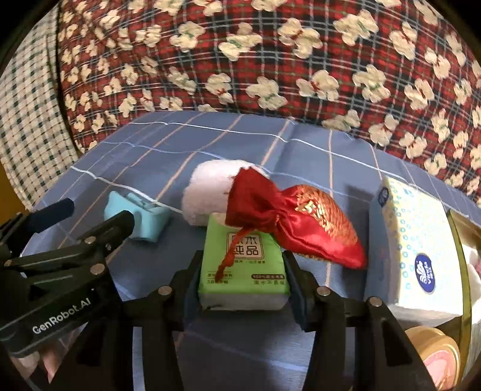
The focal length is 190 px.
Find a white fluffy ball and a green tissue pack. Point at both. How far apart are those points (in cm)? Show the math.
White fluffy ball: at (207, 192), depth ~ 14.5 cm
Green tissue pack: at (243, 280), depth ~ 9.1 cm
Offset across the image ~ 5.7 cm
Depth offset = 14.5 - 9.1 = 5.4 cm
Distance = sqrt(offset across the image**2 + depth offset**2) = sqrt(5.7**2 + 5.4**2) = 7.9 cm
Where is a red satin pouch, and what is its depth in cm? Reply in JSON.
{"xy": [301, 223], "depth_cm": 10.3}
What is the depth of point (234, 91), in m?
0.311
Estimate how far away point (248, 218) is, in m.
0.099
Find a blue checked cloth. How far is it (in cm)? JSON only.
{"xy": [316, 162], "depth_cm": 23.1}
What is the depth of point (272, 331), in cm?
10.1
